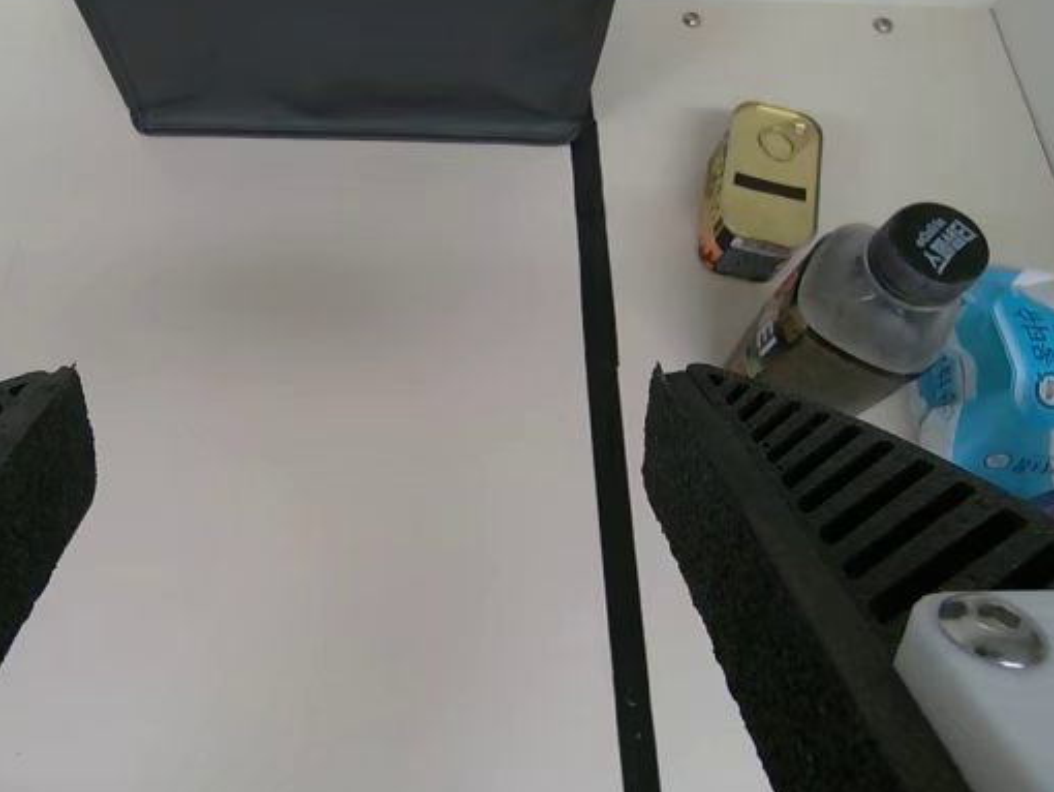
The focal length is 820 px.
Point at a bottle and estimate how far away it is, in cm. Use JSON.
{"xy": [854, 323], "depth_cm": 34.5}
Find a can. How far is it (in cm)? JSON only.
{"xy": [763, 174], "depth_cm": 48.0}
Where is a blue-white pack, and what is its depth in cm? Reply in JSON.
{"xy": [1001, 400], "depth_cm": 41.3}
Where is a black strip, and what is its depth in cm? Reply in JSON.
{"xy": [587, 189], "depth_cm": 53.1}
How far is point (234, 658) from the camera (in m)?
0.41
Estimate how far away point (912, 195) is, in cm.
53.3
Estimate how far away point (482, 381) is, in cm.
47.2
